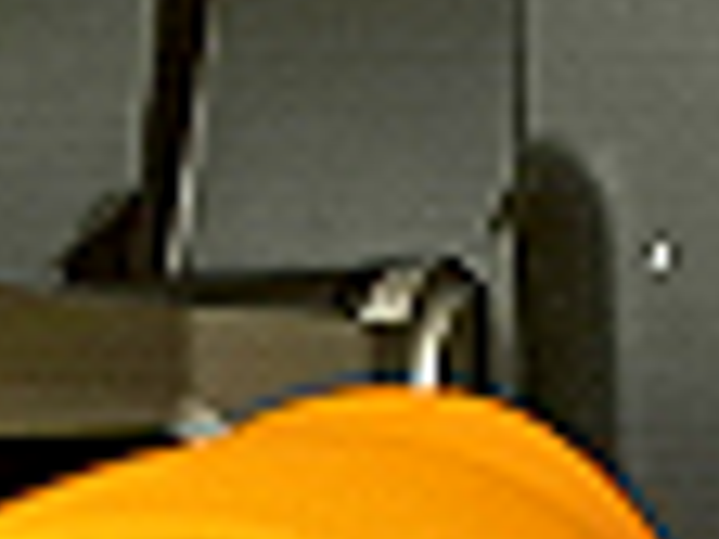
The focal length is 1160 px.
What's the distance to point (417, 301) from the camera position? The camera is 39.4 cm from point (417, 301).
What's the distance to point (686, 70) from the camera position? The camera is 43.8 cm from point (686, 70).
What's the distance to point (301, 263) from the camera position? The camera is 54.1 cm from point (301, 263).
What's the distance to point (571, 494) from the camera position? The camera is 12.9 cm from point (571, 494).
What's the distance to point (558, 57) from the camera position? The camera is 46.3 cm from point (558, 57).
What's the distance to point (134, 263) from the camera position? The camera is 56.2 cm from point (134, 263).
